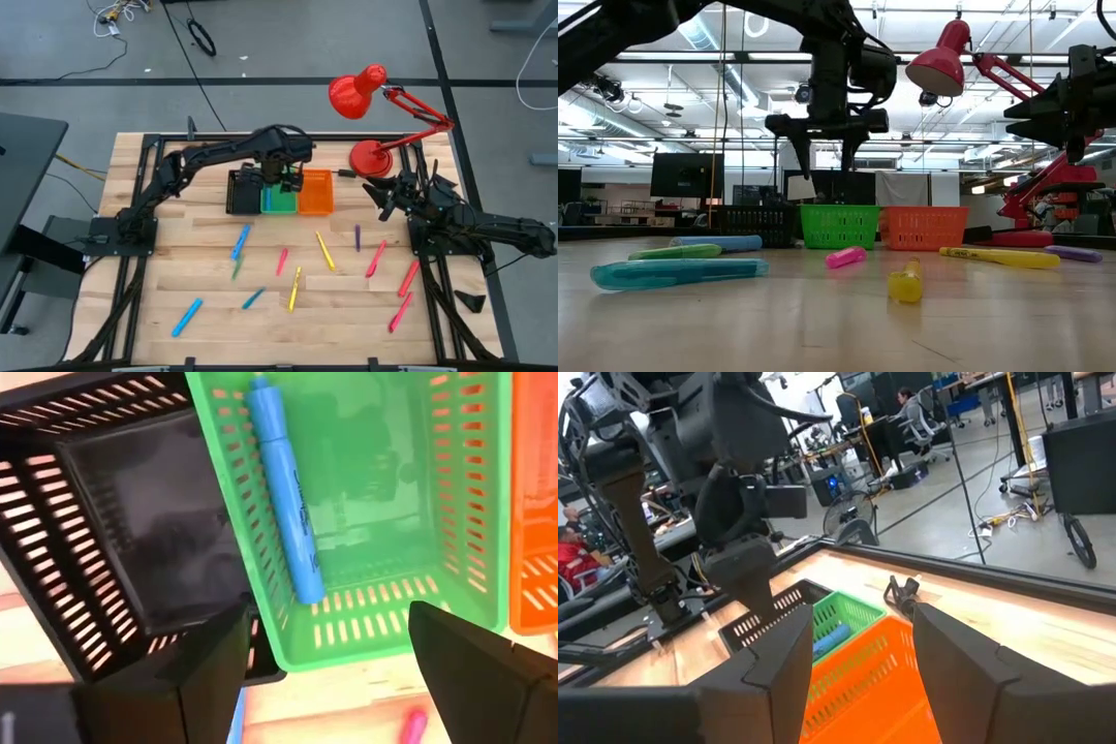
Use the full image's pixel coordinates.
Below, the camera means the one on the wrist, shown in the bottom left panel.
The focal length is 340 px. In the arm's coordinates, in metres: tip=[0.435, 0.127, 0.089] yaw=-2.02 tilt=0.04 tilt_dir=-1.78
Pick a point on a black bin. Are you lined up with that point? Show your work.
Black bin: at (125, 527)
Going straight down, the gripper lands at: (315, 545)
Error right in the image ≈ -0.112 m
Error up in the image ≈ 0.008 m
Image right, in the arm's axes = (cos(yaw), sin(yaw)) = (cos(-2.02), sin(-2.02)) = (-0.434, -0.901)
Image up, in the arm's axes = (-sin(yaw), cos(yaw)) = (0.901, -0.434)
Move = error right × image right + error up × image up = -0.112 × (-0.434, -0.901) + 0.008 × (0.901, -0.434) = (0.056, 0.097) m
New position = tip + move = (0.435, 0.127) + (0.056, 0.097) = (0.491, 0.224) m
Distance to move = √(0.056² + 0.097²) = 0.112 m
Lined up (within 0.02 m)? 0.112 ≥ 0.02, so no
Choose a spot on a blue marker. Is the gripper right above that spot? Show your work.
Blue marker: at (284, 496)
Going straight down, the gripper lands at: (315, 545)
Error right in the image ≈ -0.017 m
Error up in the image ≈ 0.028 m
Image right, in the arm's axes = (cos(yaw), sin(yaw)) = (cos(-2.02), sin(-2.02)) = (-0.434, -0.901)
Image up, in the arm's axes = (-sin(yaw), cos(yaw)) = (0.901, -0.434)
Move = error right × image right + error up × image up = -0.017 × (-0.434, -0.901) + 0.028 × (0.901, -0.434) = (0.033, 0.003) m
New position = tip + move = (0.435, 0.127) + (0.033, 0.003) = (0.468, 0.130) m
Distance to move = √(0.033² + 0.003²) = 0.033 m
Lined up (within 0.02 m)? 0.033 ≥ 0.02, so no
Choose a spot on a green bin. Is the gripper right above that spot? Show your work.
Green bin: at (475, 508)
Going straight down, the gripper lands at: (315, 545)
Error right in the image ≈ 0.072 m
Error up in the image ≈ 0.026 m
Image right, in the arm's axes = (cos(yaw), sin(yaw)) = (cos(-2.02), sin(-2.02)) = (-0.434, -0.901)
Image up, in the arm's axes = (-sin(yaw), cos(yaw)) = (0.901, -0.434)
Move = error right × image right + error up × image up = 0.072 × (-0.434, -0.901) + 0.026 × (0.901, -0.434) = (-0.008, -0.076) m
New position = tip + move = (0.435, 0.127) + (-0.008, -0.076) = (0.427, 0.051) m
Distance to move = √((-0.008)² + (-0.076)²) = 0.076 m
Lined up (within 0.02 m)? 0.076 ≥ 0.02, so no
